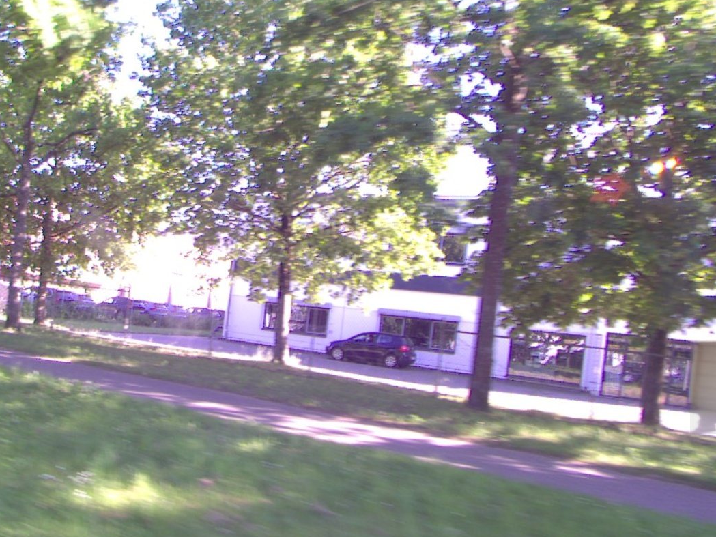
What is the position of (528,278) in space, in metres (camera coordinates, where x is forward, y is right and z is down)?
(13.89, 3.29, 0.22)

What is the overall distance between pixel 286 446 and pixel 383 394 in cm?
631

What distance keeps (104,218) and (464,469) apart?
60.7ft

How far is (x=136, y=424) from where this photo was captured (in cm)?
691

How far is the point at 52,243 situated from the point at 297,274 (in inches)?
381

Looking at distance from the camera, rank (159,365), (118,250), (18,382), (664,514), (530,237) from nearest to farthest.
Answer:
(664,514)
(18,382)
(159,365)
(530,237)
(118,250)

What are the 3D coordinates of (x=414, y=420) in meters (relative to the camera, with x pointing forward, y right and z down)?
(9.95, 0.80, 2.15)

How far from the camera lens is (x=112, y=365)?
484 inches

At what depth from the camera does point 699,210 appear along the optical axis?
1117 cm

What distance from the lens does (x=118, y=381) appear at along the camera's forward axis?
10.7m

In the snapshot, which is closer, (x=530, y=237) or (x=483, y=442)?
(x=483, y=442)

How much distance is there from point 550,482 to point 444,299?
24466 mm

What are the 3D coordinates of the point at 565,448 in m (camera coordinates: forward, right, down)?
(9.42, 2.76, 2.36)

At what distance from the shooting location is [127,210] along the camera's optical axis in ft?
72.8

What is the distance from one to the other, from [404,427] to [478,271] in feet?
18.9

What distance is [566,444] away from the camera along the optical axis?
970 cm

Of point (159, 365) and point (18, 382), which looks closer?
point (18, 382)

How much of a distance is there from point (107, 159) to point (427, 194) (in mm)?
15844

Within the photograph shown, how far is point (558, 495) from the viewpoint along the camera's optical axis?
6.44 metres

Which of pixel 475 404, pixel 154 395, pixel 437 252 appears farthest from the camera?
pixel 437 252

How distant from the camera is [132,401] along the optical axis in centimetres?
828

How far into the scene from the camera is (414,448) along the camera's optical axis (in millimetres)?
8201

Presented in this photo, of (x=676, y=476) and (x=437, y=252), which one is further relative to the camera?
(x=437, y=252)
